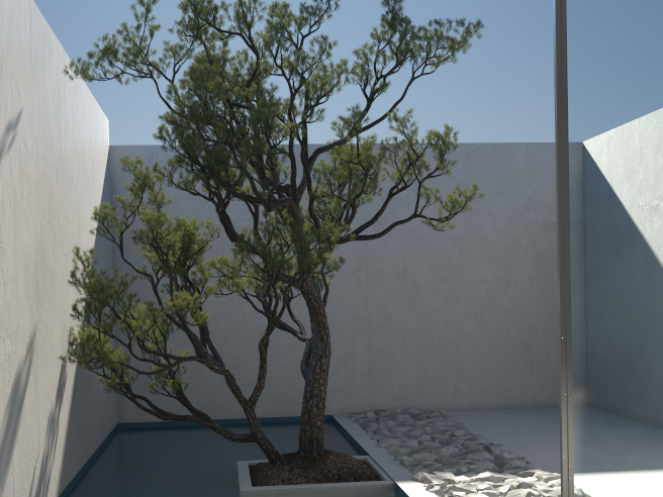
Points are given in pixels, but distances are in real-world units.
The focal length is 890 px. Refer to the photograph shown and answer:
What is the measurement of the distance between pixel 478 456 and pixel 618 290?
11.2ft

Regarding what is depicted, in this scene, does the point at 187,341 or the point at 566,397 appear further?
the point at 187,341

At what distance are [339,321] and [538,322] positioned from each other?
82.4 inches

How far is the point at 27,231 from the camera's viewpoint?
4917 mm

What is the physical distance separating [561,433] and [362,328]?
19.3 ft

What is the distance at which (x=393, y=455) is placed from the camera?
6659mm

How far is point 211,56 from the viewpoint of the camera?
5523 millimetres

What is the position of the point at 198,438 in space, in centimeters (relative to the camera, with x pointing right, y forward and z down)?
(-120, 795, 172)

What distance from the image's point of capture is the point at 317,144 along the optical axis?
30.0 feet

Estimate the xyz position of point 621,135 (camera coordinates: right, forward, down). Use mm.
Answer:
(1060, 3343, -409)

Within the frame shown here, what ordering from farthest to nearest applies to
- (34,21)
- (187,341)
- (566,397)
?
(187,341), (34,21), (566,397)

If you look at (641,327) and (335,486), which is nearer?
(641,327)

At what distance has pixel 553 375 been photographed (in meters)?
9.33

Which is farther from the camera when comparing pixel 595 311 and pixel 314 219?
pixel 314 219

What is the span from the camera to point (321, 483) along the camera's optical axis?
578cm

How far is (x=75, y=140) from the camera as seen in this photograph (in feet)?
22.1

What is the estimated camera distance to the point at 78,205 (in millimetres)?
6755

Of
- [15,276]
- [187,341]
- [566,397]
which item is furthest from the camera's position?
[187,341]

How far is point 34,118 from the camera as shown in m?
5.25

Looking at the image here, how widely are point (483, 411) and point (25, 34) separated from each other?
5851 mm

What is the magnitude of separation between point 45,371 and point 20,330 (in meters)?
0.69

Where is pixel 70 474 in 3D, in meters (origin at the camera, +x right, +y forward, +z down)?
(-1.77, 5.93, 1.53)

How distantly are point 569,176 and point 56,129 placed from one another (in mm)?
3789
